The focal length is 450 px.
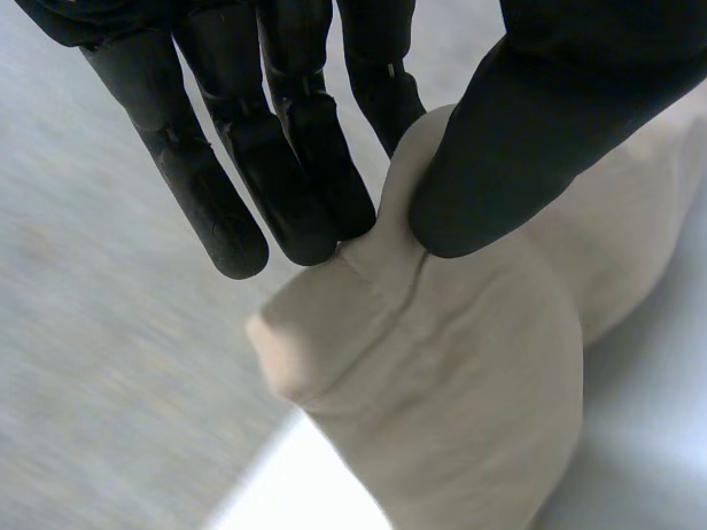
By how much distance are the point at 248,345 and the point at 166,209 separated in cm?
21.7

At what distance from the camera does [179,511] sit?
0.595 metres

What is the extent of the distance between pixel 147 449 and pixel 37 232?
0.311m

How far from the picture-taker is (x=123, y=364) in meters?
0.585

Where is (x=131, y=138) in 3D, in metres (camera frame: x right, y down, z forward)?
(-0.296, -0.169, 0.601)

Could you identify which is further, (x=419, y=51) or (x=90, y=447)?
(x=419, y=51)

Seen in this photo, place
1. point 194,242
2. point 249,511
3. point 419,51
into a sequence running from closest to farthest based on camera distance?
point 249,511, point 194,242, point 419,51

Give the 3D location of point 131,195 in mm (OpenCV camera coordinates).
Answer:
(-294, -92, 598)

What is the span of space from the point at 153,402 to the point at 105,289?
16.0 centimetres

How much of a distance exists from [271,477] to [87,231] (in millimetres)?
389

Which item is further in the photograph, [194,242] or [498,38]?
[498,38]

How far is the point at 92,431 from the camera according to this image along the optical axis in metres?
0.571

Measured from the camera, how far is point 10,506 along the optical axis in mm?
543

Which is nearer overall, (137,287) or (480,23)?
(137,287)

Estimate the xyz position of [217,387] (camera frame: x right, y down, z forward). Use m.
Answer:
(-0.186, 0.168, 0.617)

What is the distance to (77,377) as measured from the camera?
1.867 ft

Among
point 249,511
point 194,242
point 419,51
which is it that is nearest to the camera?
point 249,511

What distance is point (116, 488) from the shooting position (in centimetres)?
57.6

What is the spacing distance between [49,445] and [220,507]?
0.752 feet

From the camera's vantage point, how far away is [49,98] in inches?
22.70

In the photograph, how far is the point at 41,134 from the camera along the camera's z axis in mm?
572

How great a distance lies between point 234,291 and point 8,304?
0.269m

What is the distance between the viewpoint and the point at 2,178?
55.7 centimetres
